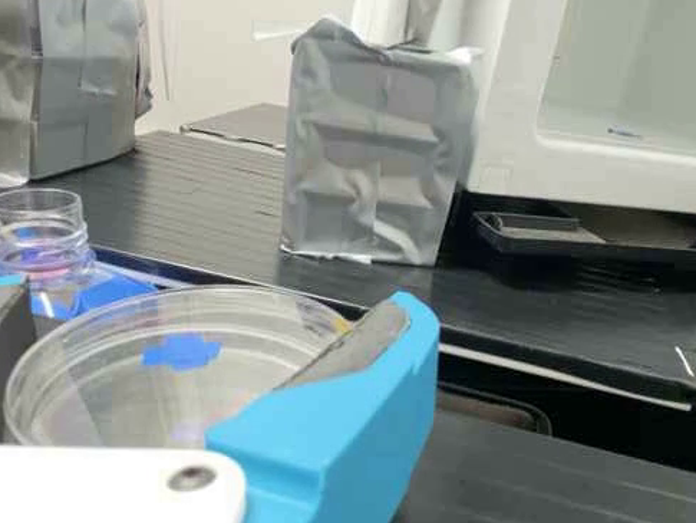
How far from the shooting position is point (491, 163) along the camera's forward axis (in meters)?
0.347

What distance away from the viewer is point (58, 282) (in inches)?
10.34

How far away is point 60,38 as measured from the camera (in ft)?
1.272

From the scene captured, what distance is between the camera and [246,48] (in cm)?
135.1

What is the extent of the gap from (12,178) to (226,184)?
0.127 metres

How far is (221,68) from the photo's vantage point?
138.3 centimetres

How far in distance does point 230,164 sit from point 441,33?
0.199 m

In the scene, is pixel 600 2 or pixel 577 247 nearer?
pixel 577 247

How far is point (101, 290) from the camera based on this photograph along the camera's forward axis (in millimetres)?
271

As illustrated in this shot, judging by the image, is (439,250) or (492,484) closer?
(492,484)

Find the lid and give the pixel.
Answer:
(116, 377)

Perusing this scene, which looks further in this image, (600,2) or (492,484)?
(600,2)

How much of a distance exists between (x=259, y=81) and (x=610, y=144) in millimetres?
1095

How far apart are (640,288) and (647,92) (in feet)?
1.119

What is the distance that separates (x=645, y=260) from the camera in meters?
0.351

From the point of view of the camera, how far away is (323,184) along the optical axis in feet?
1.084

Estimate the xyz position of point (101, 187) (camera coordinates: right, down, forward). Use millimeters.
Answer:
(-155, -47, 409)

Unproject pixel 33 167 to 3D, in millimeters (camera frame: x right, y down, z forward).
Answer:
(-188, -57, 395)
